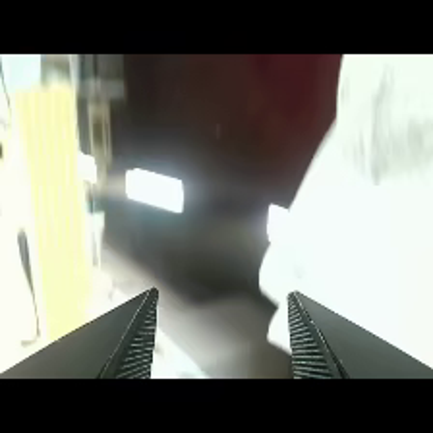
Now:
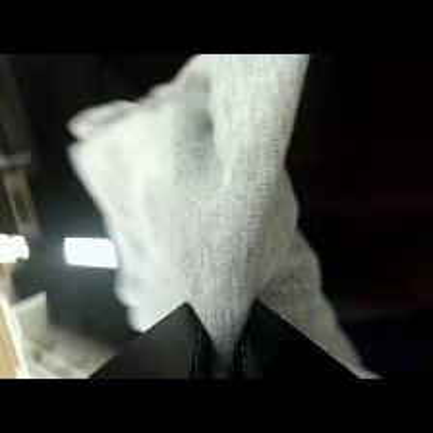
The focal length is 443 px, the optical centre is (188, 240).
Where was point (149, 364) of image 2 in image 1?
on the gripper
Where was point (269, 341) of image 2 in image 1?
on the gripper
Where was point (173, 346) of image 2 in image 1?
on the gripper
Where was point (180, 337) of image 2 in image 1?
on the gripper
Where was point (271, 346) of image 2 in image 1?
on the gripper
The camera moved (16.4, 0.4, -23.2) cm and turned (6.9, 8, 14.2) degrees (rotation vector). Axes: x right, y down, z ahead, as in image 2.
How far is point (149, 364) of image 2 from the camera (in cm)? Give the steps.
In image 1: it moves with the camera, so can't triangulate
Depth ≈ 10.7 cm
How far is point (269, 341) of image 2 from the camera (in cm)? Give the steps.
In image 1: it moves with the camera, so can't triangulate
Depth ≈ 12.2 cm
